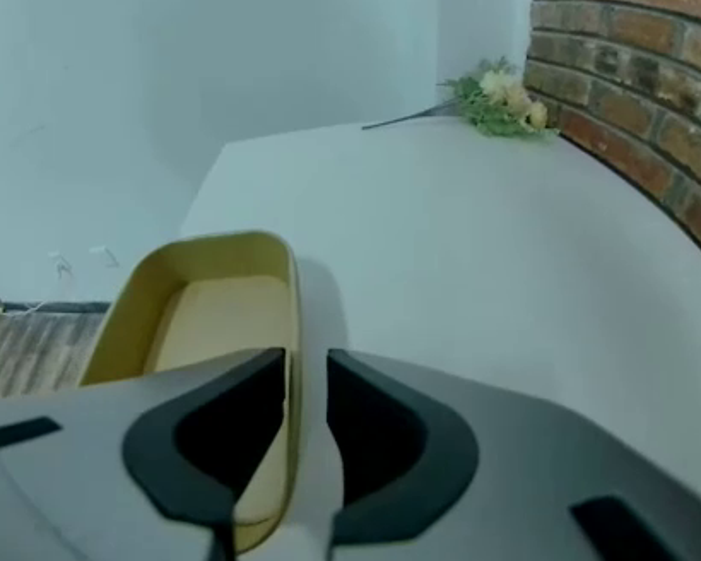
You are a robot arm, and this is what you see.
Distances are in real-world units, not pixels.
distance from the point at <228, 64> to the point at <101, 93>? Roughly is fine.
14 inches

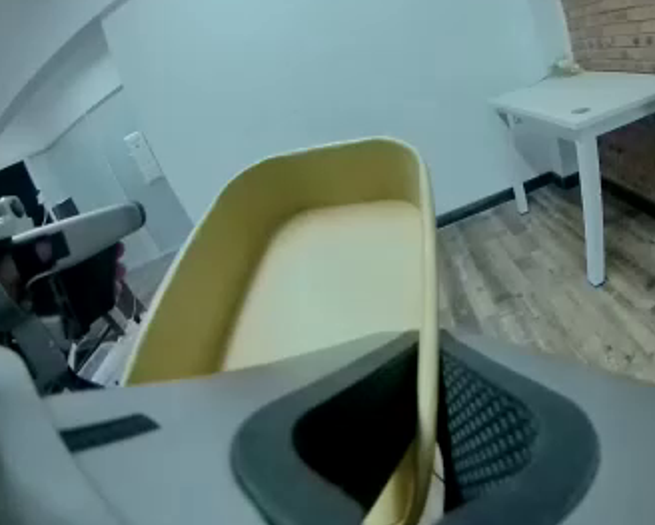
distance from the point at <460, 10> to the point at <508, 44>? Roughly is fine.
13 inches

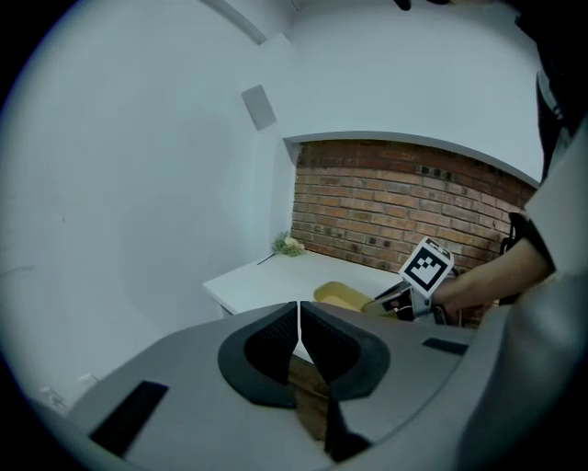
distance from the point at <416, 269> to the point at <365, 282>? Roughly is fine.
17 inches

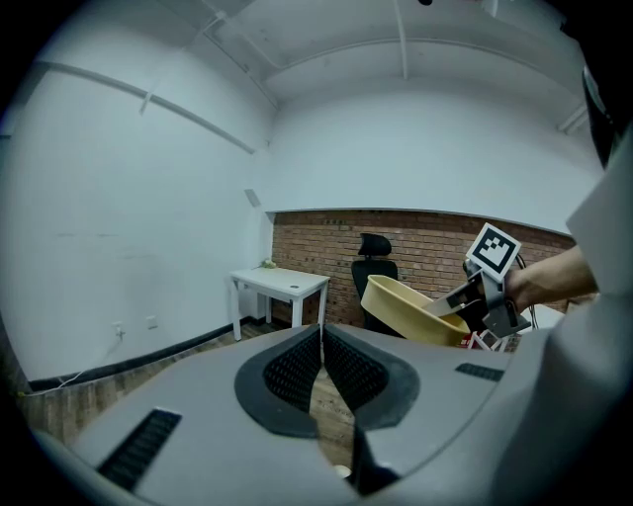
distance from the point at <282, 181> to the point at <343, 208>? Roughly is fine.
31 inches

